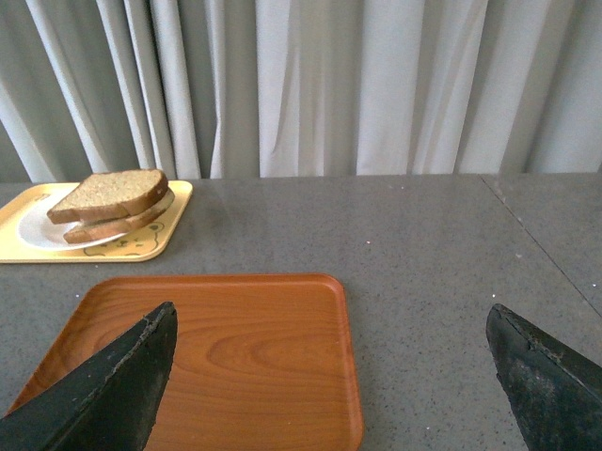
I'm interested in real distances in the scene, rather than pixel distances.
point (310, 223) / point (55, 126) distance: 51.1 cm
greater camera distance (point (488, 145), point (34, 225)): Point (488, 145)
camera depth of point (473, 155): 68.9 cm
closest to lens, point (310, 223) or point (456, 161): Point (310, 223)
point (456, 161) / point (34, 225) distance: 73.1 cm
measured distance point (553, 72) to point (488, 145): 15.2 cm
